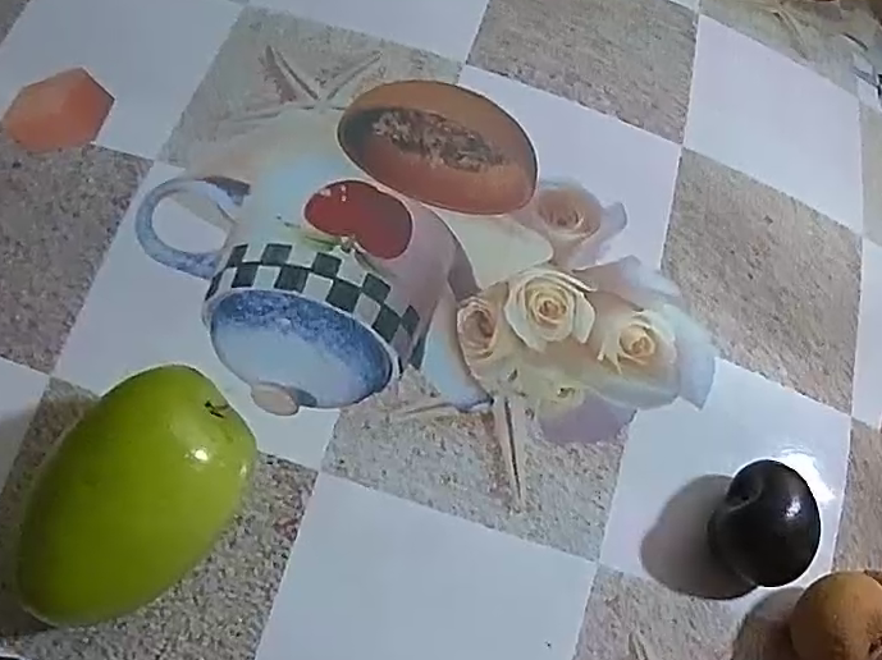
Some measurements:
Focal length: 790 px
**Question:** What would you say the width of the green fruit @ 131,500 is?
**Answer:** around 3.4 centimeters

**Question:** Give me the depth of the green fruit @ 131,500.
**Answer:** around 13.4 centimeters

